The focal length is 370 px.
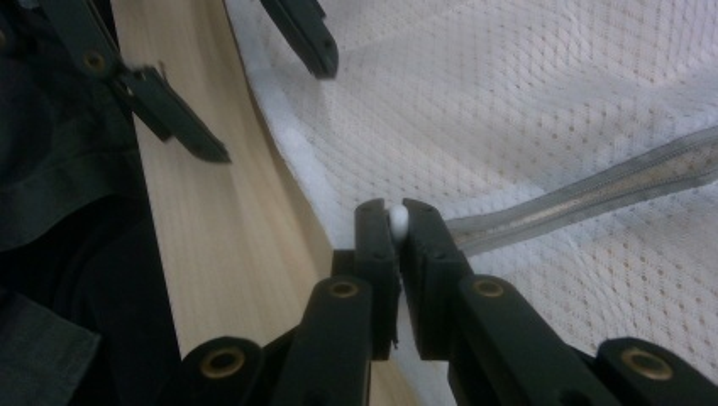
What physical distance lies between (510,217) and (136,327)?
0.20m

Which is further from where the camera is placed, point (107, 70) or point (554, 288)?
point (554, 288)

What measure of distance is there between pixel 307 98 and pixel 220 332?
111 mm

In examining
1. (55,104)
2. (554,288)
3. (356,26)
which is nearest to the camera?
(554,288)

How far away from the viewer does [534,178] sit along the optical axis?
0.513ft

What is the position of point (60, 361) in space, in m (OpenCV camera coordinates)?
(-0.155, 0.082, 0.189)

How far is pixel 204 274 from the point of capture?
0.16 meters

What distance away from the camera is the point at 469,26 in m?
0.17

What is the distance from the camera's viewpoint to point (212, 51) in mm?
187

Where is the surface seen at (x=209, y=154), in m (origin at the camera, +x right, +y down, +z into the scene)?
(-0.058, -0.018, 0.142)

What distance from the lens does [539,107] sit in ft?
0.53

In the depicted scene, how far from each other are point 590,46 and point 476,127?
0.219ft

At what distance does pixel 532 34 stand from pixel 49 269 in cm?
28.3

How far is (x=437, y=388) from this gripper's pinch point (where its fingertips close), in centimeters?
6.1

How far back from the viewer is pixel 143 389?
0.20 meters

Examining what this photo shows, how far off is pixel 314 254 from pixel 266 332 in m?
0.04

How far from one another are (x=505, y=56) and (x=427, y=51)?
3.6 cm

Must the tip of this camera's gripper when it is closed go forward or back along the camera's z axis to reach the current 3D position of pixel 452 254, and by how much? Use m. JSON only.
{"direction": "back", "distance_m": 0.037}

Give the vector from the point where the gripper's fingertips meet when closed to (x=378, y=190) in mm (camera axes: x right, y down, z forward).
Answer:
(0, -12, 49)

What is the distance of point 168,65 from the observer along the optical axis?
187mm

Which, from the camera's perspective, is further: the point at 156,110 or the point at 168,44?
the point at 168,44

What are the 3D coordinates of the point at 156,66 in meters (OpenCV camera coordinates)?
(-0.104, -0.070, 0.188)

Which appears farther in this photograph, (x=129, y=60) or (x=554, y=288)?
(x=129, y=60)

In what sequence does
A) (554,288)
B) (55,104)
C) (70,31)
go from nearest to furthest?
(70,31), (554,288), (55,104)

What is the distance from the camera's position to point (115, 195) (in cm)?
22.0

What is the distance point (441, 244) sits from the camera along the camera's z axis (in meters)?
0.08

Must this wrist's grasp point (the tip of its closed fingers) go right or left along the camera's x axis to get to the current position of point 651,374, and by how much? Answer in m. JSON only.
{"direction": "right", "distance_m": 0.032}
